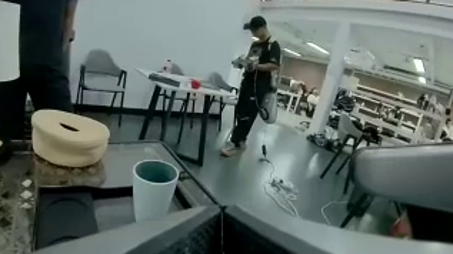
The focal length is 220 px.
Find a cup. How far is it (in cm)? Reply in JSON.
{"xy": [152, 176], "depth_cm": 39.6}
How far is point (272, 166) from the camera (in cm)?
237.7
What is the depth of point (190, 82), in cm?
163.5
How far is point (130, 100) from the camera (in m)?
2.723
